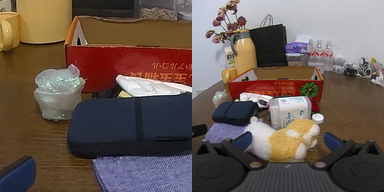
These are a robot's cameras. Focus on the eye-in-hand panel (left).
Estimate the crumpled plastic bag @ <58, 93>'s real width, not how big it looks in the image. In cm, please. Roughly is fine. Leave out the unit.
6
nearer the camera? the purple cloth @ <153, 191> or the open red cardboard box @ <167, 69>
purple cloth
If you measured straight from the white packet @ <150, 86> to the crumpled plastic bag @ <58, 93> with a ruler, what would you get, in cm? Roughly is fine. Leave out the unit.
11
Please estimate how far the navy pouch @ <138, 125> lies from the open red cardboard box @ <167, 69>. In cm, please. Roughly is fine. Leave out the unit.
14
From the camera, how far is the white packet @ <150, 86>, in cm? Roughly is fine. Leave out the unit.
31
